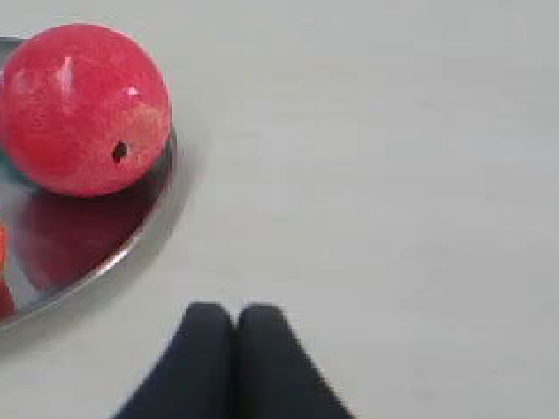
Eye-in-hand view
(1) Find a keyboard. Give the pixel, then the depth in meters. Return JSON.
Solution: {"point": null, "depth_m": null}
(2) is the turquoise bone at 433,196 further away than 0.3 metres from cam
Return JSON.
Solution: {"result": null}
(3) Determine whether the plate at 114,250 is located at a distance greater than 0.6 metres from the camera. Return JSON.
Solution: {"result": false}
